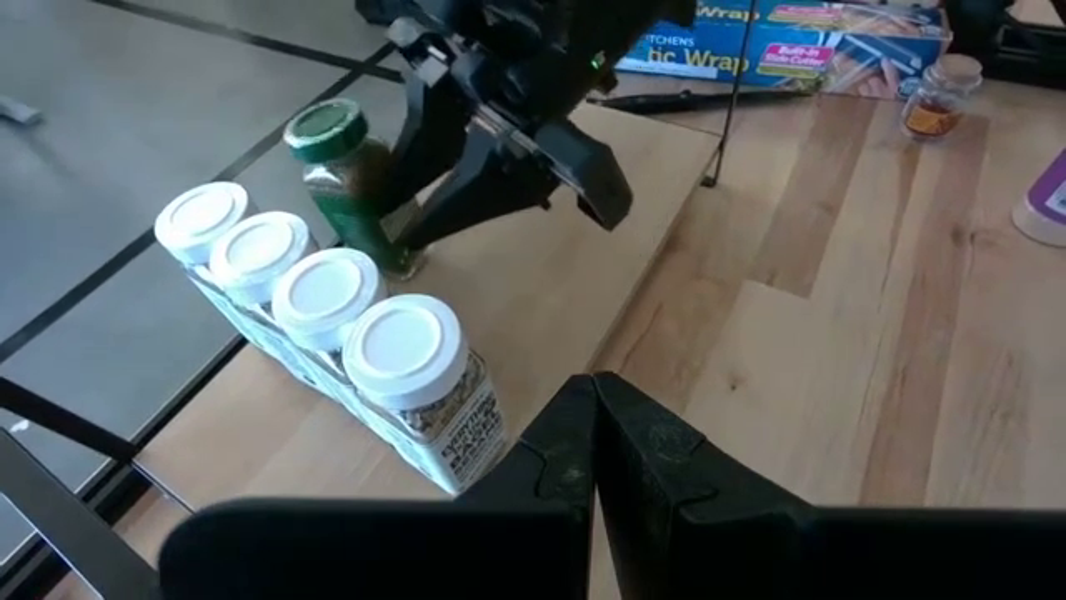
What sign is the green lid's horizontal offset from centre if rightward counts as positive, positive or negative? Negative.
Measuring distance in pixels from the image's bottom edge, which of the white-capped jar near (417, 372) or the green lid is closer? The white-capped jar.
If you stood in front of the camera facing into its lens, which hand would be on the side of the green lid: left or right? Right.
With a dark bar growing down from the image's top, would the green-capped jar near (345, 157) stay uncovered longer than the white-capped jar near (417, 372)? No.
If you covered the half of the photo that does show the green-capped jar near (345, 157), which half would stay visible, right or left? Right.
